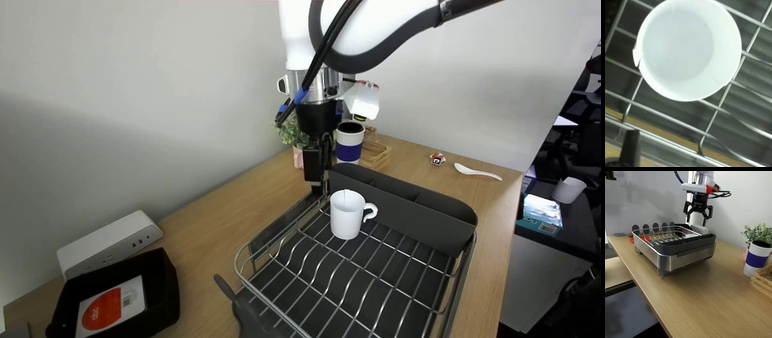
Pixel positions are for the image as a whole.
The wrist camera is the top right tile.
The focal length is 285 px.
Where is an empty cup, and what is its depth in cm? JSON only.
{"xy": [689, 48], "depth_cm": 26.3}
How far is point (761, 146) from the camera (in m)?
0.322
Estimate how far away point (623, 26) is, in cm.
27.5
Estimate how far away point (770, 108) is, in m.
0.313
